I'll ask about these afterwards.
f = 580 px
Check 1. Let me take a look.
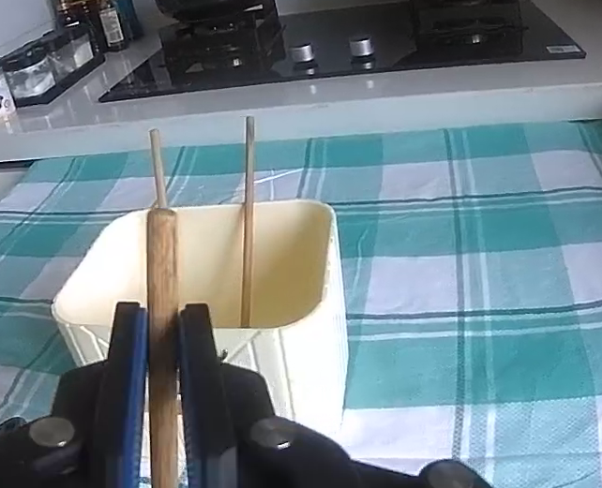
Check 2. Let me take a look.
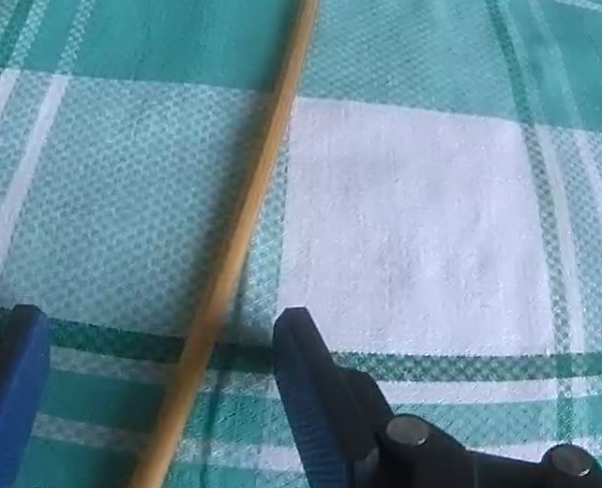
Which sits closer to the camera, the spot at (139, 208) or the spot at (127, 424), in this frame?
The spot at (127, 424).
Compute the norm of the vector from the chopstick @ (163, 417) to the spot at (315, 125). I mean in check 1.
I'd say 25.3 inches.
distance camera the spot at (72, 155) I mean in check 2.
I'd estimate 5.7 inches.
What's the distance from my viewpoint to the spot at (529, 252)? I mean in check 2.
Looks like 6.2 inches.
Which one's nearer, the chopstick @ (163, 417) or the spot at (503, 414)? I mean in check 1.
That's the chopstick @ (163, 417).
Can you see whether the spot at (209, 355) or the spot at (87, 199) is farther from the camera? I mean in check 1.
The spot at (87, 199), by depth.
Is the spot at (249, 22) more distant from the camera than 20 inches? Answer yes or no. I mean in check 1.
Yes
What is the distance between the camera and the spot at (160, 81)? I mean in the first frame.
Close to 35.1 inches.
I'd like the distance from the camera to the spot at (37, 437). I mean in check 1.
The spot at (37, 437) sits about 2.9 inches away.
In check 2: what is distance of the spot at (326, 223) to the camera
It's about 5.9 inches away.
